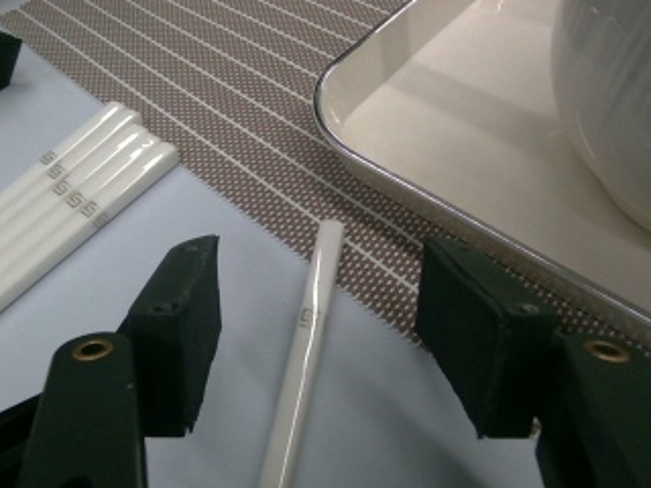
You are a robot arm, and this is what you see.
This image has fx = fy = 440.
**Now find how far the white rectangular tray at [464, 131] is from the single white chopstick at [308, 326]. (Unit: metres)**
0.08 m.

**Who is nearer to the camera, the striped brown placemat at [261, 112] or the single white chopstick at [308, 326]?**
The single white chopstick.

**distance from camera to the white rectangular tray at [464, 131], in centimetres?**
15 cm.

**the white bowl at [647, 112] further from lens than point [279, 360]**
No.

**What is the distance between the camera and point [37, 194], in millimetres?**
134 mm.

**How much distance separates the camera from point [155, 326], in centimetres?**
7 cm.

